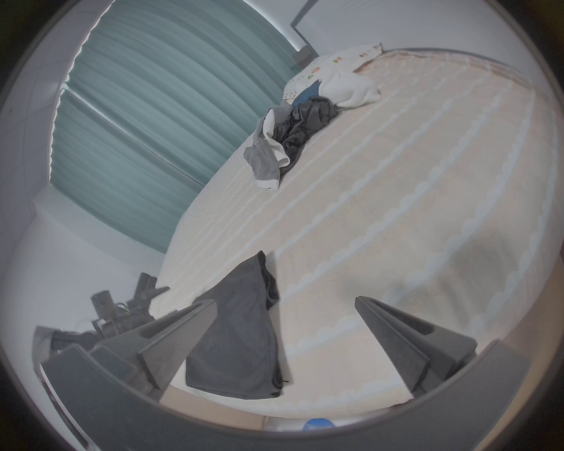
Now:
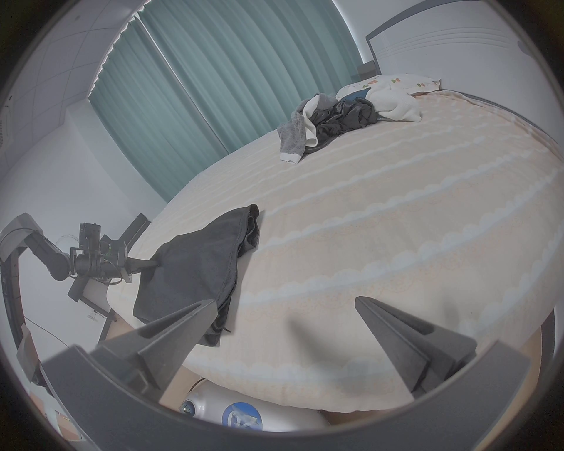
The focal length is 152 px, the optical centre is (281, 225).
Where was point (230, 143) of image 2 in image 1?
[200, 175]
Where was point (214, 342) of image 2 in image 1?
[278, 393]
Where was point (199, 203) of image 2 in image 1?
[197, 253]
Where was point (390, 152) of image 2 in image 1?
[367, 152]
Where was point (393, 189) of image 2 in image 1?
[385, 201]
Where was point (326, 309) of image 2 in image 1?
[361, 342]
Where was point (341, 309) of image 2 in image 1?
[373, 339]
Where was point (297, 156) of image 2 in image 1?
[275, 181]
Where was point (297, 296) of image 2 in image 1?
[333, 337]
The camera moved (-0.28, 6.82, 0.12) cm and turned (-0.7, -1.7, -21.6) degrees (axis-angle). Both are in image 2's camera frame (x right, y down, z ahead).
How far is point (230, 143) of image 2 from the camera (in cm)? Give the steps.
Match in image 1: (200, 175)
Lens distortion: too large to triangulate
Estimated depth ≈ 160.6 cm
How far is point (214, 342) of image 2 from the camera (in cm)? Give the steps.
Match in image 1: (278, 393)
Lens distortion: too large to triangulate
Estimated depth ≈ 13.7 cm
